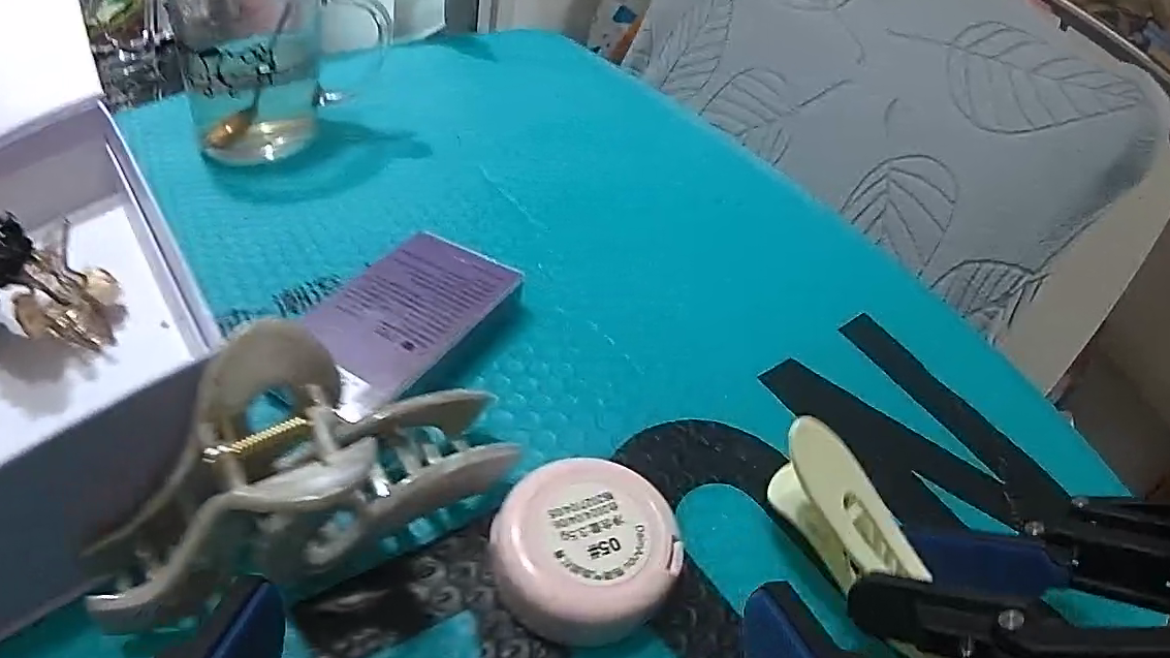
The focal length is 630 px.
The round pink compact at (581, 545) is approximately 50 millimetres in width.
